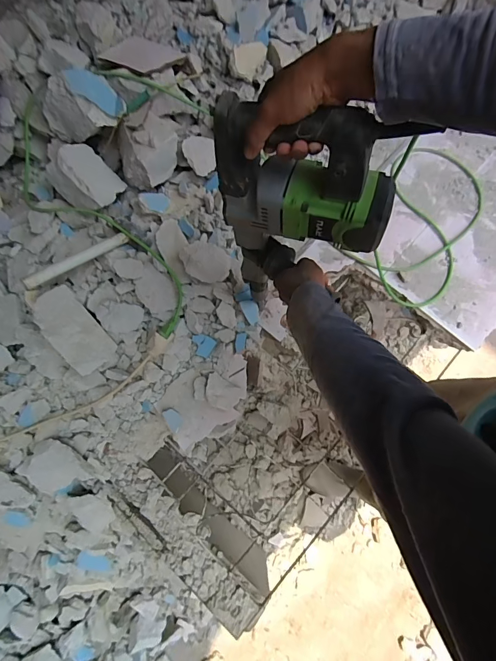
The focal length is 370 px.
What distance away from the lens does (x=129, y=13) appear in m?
1.00

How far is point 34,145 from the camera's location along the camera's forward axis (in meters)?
1.02

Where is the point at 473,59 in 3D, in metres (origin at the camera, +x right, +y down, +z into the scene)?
(0.183, -0.219, 0.295)

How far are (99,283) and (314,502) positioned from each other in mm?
1040

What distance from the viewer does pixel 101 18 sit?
0.95m

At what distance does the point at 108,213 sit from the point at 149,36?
0.51 m

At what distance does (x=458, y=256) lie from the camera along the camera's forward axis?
3.180ft

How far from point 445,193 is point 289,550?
1.28 metres

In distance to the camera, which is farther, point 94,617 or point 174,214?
point 94,617

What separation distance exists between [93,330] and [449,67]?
0.78m

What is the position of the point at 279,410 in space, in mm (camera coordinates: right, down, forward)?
(74, 189, 859)

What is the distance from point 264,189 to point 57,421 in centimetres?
72.2

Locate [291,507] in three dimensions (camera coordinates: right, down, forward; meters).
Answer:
(0.155, 0.629, 1.294)

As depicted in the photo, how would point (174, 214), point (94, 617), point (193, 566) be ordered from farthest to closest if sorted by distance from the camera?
1. point (94, 617)
2. point (174, 214)
3. point (193, 566)

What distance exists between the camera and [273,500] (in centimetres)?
127.4

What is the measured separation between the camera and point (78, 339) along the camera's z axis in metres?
0.81

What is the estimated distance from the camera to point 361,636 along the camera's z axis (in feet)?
4.27

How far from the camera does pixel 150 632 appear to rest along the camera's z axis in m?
1.14

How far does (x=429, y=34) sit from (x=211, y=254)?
61.8 cm

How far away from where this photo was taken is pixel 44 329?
793 mm

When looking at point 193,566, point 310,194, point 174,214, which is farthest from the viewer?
point 174,214

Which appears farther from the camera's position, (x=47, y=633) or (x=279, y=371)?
(x=47, y=633)
